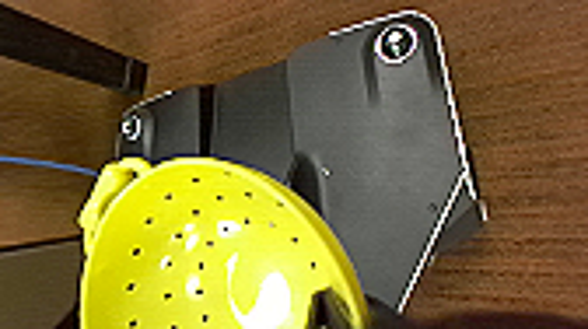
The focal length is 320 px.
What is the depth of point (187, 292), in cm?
14.9
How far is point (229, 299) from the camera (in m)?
0.15
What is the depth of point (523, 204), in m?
0.44
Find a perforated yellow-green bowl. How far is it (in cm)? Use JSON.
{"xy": [215, 253], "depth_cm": 15.5}
